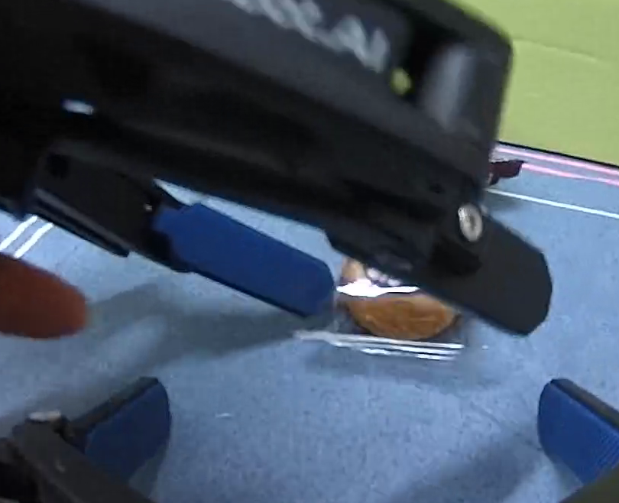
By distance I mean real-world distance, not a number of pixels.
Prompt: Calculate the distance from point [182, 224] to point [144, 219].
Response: 11 millimeters

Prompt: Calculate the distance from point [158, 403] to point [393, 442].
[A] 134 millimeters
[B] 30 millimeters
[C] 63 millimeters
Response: C

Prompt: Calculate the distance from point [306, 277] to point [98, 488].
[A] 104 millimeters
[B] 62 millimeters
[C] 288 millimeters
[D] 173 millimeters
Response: A

